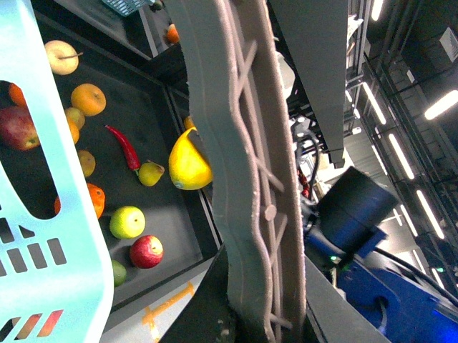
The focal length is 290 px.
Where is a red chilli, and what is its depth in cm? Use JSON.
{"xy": [131, 156], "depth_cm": 81.3}
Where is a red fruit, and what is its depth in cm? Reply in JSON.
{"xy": [147, 250], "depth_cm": 68.1}
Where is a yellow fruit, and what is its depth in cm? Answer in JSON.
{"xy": [86, 158], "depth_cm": 62.9}
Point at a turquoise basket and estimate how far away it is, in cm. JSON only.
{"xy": [72, 289], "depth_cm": 21.9}
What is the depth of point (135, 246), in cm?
68.5
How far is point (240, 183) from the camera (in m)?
0.060
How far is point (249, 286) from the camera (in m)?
0.061
